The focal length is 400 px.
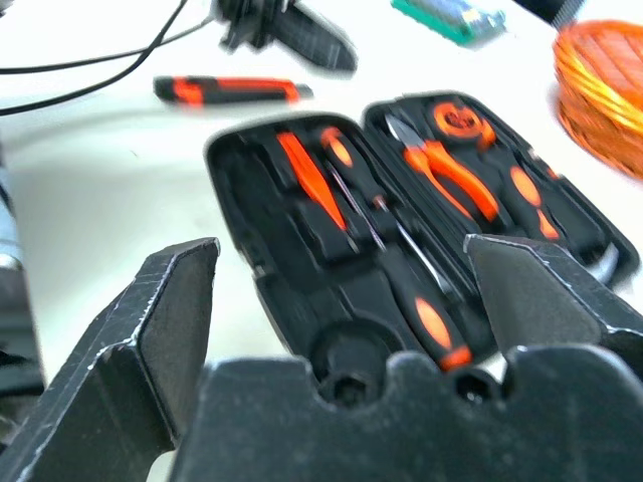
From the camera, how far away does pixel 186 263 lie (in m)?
0.077

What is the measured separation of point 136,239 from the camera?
0.907ft

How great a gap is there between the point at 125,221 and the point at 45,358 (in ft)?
0.344

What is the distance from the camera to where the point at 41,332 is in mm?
227

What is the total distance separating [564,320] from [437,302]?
0.198m

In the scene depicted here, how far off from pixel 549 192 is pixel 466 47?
34.5 cm

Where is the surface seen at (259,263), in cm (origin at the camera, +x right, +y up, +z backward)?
(-3.7, -1.5, -25.9)

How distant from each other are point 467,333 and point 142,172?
272 millimetres

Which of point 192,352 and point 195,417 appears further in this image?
point 192,352

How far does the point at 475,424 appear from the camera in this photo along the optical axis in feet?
0.142

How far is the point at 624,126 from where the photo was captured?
366 millimetres

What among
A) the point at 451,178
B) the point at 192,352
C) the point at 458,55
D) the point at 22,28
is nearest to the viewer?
the point at 192,352

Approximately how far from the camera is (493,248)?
0.087m

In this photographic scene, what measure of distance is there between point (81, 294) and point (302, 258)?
142 millimetres

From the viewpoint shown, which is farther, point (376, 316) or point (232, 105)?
point (232, 105)

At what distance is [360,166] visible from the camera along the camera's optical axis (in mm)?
331

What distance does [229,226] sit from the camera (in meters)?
0.278

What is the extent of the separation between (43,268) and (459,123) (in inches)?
14.32

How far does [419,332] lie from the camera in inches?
9.49

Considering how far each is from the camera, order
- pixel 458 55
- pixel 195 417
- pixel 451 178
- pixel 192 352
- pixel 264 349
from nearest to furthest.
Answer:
pixel 195 417, pixel 192 352, pixel 264 349, pixel 451 178, pixel 458 55

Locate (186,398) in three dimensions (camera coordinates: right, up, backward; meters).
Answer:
(-0.023, -0.028, -0.069)

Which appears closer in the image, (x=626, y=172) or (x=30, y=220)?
(x=30, y=220)

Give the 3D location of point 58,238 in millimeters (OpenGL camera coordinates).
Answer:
(-177, 2, -269)
